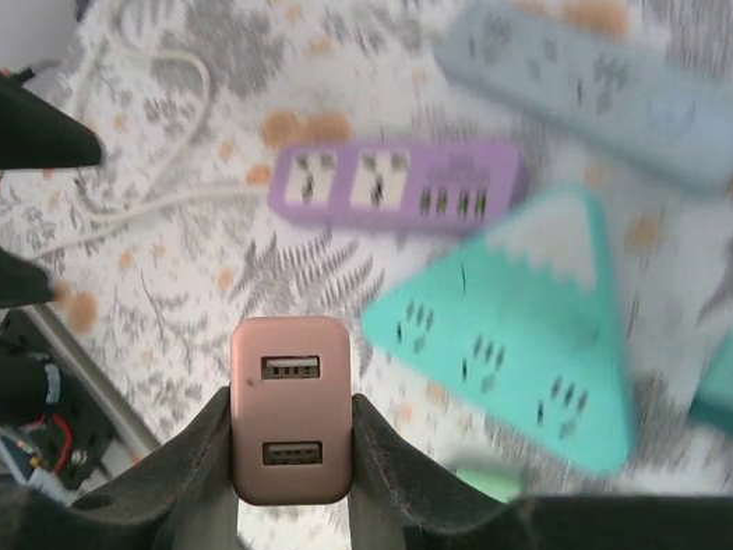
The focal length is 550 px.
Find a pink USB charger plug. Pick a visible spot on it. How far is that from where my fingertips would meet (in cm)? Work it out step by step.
Where the fingertips would meet: at (296, 403), depth ≈ 14.9 cm
Pink USB charger plug: at (291, 426), depth ≈ 11.7 cm
Ahead = object depth − fingertip depth = 11.7 − 14.9 = -3.2 cm
Right of the fingertips ≈ -0.1 cm
Down from the fingertips ≈ 0.1 cm
Total distance = √(ahead² + right² + down²) = √((-3.2)² + (-0.1)² + 0.1²) = 3.2 cm
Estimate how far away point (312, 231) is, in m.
0.386
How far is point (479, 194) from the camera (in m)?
0.297
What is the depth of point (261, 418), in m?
0.117
